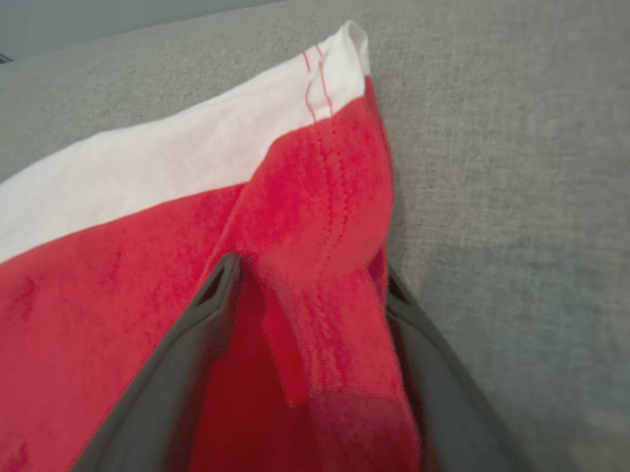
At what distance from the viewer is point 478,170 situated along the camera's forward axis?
0.092 meters

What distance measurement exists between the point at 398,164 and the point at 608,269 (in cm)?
5.6

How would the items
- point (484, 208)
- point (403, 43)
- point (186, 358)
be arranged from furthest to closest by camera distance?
1. point (403, 43)
2. point (484, 208)
3. point (186, 358)

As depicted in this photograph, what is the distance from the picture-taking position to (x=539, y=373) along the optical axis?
7.7 centimetres

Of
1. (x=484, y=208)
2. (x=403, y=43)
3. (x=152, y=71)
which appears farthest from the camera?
(x=152, y=71)

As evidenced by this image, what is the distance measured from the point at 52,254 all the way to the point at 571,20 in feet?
0.666

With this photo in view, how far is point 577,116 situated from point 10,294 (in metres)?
0.212

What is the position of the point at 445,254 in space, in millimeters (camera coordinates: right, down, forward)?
(35, 5, 91)

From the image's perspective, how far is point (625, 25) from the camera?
3.63 inches

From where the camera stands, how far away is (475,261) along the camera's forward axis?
89mm

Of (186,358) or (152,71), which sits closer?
(186,358)

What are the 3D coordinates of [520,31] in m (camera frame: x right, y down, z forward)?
(0.063, -0.062, 0.100)

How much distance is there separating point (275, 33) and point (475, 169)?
0.100 m

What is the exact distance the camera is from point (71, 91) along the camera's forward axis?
0.525ft

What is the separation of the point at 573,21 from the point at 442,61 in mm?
38

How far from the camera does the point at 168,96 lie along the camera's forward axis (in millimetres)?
140

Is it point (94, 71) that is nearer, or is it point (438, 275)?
point (438, 275)

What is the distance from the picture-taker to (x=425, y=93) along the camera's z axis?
0.103 meters

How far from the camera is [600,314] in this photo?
7.6 cm

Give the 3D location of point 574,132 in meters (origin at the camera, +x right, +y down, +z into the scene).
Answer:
(0.067, -0.027, 0.087)

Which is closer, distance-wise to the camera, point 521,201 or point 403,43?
point 521,201

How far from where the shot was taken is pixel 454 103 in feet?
0.325

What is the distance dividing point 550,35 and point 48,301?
0.652 ft
